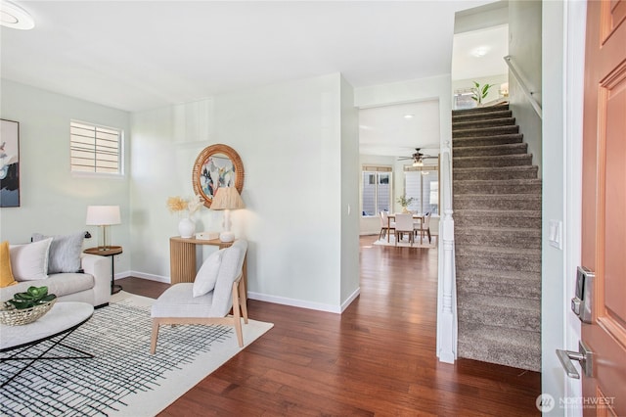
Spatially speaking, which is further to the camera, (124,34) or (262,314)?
(262,314)

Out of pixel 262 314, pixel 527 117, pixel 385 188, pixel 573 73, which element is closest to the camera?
pixel 573 73

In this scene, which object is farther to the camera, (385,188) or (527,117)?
(385,188)

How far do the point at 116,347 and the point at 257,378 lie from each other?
4.38ft

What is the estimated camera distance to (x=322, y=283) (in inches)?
137

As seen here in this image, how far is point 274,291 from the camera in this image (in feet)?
12.3

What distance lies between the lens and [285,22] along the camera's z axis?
2.37 metres

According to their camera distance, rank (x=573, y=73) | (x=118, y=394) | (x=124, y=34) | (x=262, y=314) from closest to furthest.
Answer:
1. (x=573, y=73)
2. (x=118, y=394)
3. (x=124, y=34)
4. (x=262, y=314)

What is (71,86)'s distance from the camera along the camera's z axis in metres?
3.72

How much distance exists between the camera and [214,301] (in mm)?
2436

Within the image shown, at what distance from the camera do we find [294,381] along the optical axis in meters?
2.11

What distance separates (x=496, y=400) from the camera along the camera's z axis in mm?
1911

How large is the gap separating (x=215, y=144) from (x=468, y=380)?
3.79 m

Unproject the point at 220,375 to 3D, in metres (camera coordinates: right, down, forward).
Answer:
(-0.68, 1.22, 2.16)

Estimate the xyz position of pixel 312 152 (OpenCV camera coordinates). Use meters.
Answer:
(-0.01, -0.67, 3.51)

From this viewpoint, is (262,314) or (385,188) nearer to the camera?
(262,314)

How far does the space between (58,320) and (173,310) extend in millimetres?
757

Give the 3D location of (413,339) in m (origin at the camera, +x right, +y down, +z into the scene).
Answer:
(0.94, 1.22, 2.76)

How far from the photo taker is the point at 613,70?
67cm

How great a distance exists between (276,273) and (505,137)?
381 centimetres

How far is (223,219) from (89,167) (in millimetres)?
2231

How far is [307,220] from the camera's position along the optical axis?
11.7 feet

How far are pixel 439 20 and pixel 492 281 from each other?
2.26 meters
